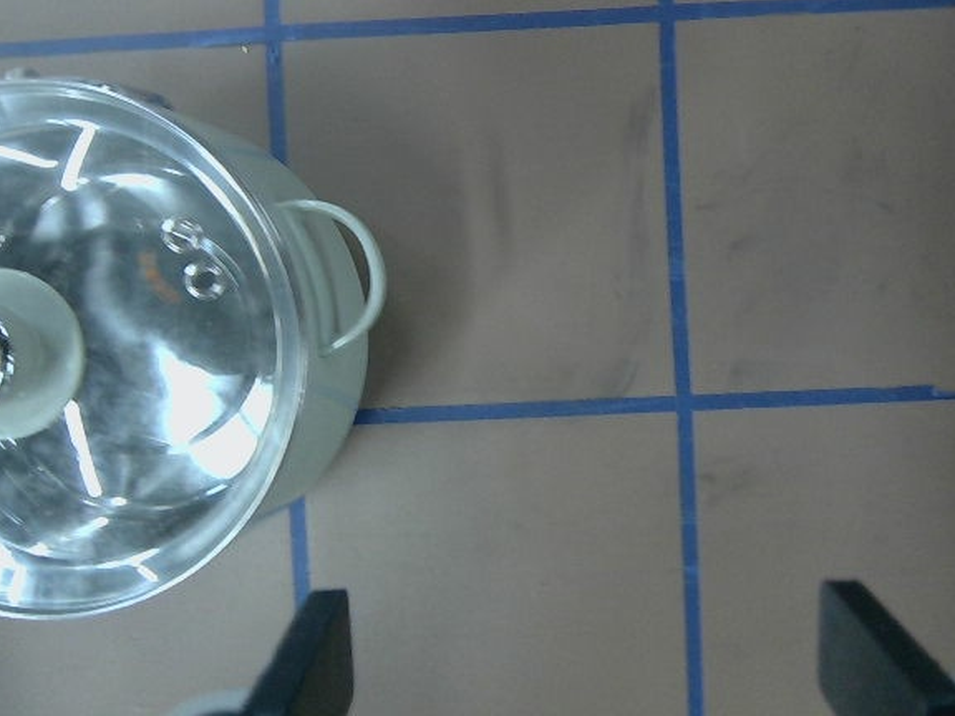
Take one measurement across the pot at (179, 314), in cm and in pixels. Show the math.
Actual size ≈ 21.2 cm
Opposite edges: (185, 118), (185, 577)
Size in pixels = 577 - 118 = 459 px
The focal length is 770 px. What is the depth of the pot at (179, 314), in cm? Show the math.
Depth = focal length * actual size / size in pixels = 770 * 21.2 / 459 = 35.6 cm
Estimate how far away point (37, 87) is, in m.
0.349
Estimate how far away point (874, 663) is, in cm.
12.3
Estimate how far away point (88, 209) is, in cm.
38.8
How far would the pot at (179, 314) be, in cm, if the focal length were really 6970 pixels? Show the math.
Depth = focal length * actual size / size in pixels = 6970 * 21.2 / 459 = 321.9 cm
